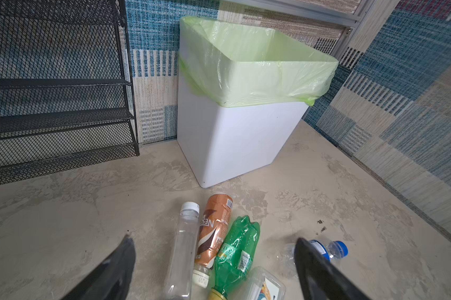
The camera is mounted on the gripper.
In this image, the blue cap at (342, 245) sits on the gripper's right.
In this image, the bin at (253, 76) sits on the gripper's right.
In this image, the white-capped bottle at (179, 277) sits on the gripper's left.
In this image, the green bottle at (235, 255) sits on the gripper's right.
The brown bottle at (212, 226) is located 27.4 cm from the end effector's fingertips.
The end-effector-frame vertical offset from the gripper line to the bin comes out to 5.4 cm up.
